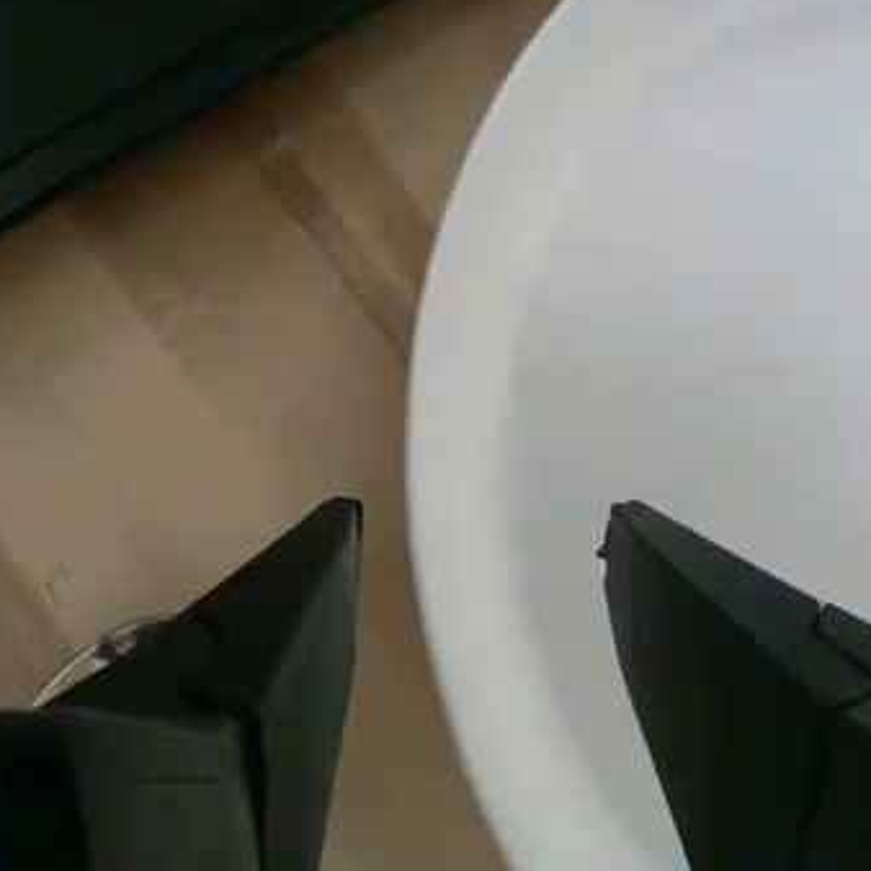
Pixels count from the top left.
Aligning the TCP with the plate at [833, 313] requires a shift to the right.
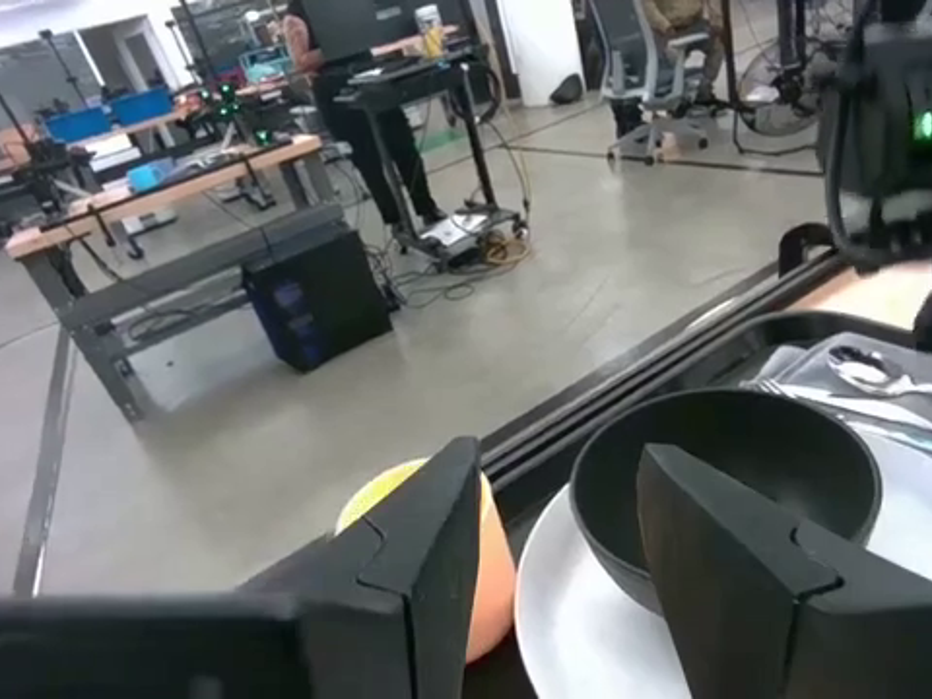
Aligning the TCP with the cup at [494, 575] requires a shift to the left.
